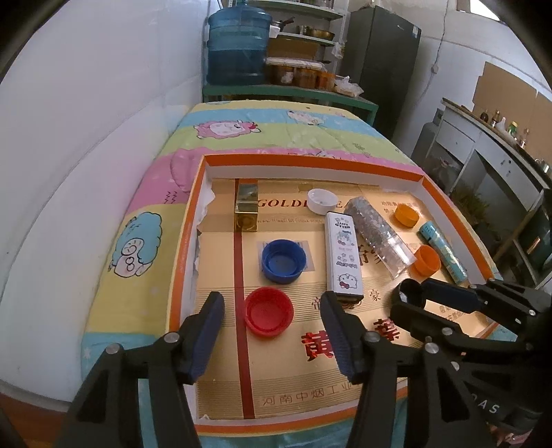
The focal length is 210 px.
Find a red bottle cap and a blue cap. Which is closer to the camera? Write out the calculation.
Red bottle cap: pixel (269, 310), depth ≈ 12.9 cm
Blue cap: pixel (282, 258), depth ≈ 15.0 cm
Comparison: 12.9 < 15.0
Closer: red bottle cap
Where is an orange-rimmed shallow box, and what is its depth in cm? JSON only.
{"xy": [284, 383], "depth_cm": 10.4}
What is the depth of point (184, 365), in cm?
6.4
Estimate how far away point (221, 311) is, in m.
0.114
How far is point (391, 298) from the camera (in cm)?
14.5
